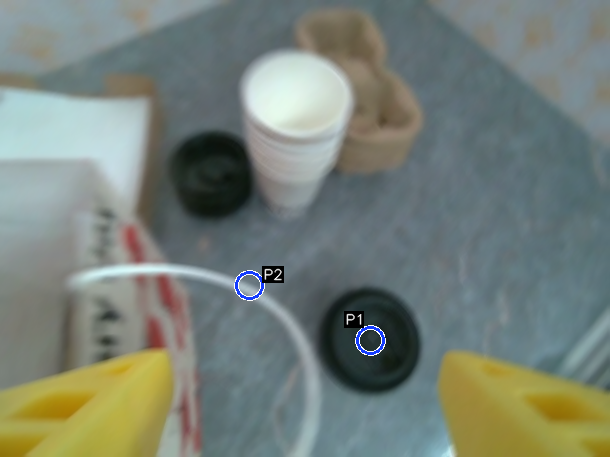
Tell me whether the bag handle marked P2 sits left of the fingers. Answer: yes
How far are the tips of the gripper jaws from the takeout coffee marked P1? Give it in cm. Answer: 23.1 centimetres
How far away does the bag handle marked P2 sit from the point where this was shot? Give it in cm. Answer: 42.1 centimetres
